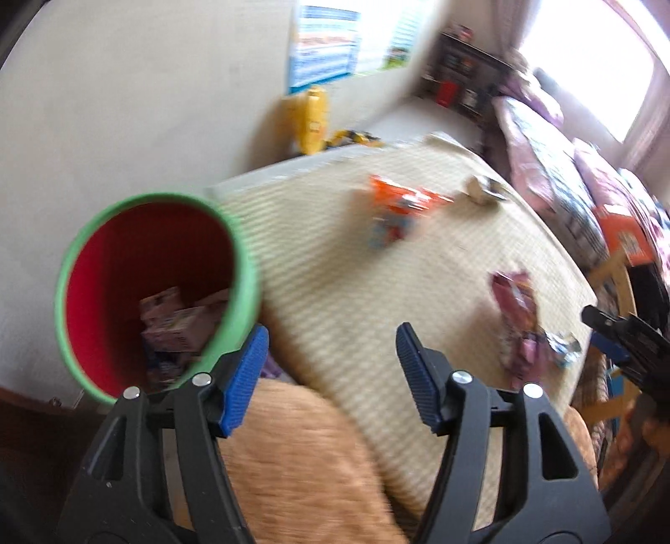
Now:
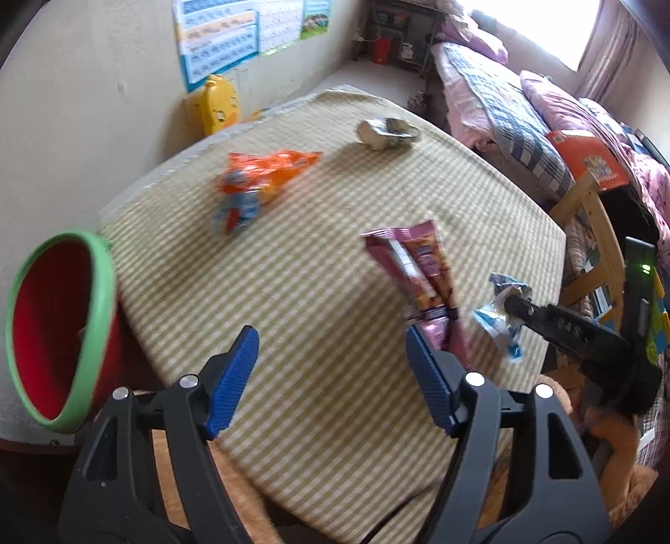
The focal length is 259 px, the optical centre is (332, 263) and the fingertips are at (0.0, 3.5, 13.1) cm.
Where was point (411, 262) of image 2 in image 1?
[521, 299]
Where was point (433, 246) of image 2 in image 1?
[530, 291]
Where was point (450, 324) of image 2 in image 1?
[537, 345]
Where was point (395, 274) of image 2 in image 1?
[504, 306]
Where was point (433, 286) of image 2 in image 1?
[531, 318]
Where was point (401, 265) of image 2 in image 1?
[514, 300]
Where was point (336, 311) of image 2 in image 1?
[459, 329]
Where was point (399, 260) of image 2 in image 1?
[513, 297]
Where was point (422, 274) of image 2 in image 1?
[528, 308]
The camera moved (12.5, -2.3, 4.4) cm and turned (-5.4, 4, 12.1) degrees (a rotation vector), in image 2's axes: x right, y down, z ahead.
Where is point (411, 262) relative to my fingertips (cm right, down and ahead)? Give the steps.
In image 1: (521, 299)
Lens distortion: too large to triangulate
Estimated depth ≈ 18.3 cm
Right of the camera = (x - centre x) × depth / focal length = (411 - 332) × 18.3 / 259 = 5.6 cm
Down from the camera = (y - centre y) × depth / focal length = (262 - 263) × 18.3 / 259 = -0.1 cm
From the fingertips = (right, down, depth) - fingertips = (5.6, -0.1, 18.3) - (0.0, 3.5, 13.1) = (5.6, -3.6, 5.2) cm
Between the fingers? no
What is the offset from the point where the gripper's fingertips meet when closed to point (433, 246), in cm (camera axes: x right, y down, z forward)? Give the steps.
In image 1: (530, 291)
Lens distortion: too large to triangulate
Estimated depth ≈ 20.7 cm
Right of the camera ≈ 8.5 cm
Down from the camera ≈ -1.4 cm
From the fingertips = (right, down, depth) - fingertips = (8.5, -1.4, 20.7) - (0.0, 3.5, 13.1) = (8.5, -4.9, 7.6) cm
Between the fingers? no
